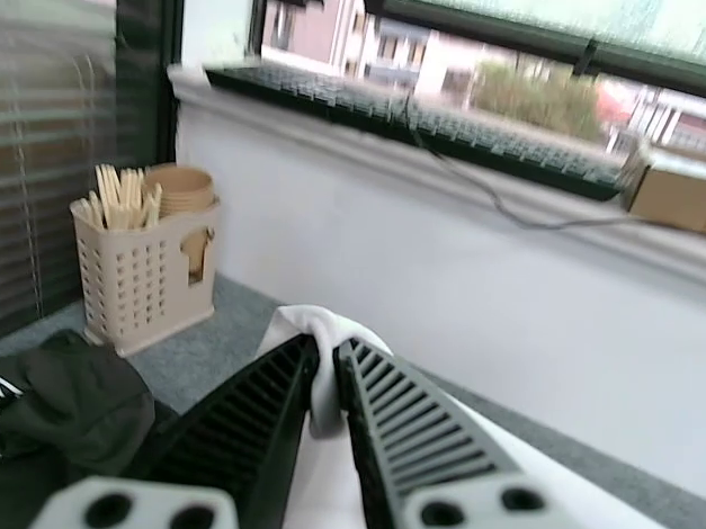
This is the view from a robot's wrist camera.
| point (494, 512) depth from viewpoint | 3 in |
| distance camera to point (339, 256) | 24 in |
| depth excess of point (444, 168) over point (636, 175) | 3 in |
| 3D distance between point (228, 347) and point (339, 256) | 7 in |
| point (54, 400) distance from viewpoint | 18 in |
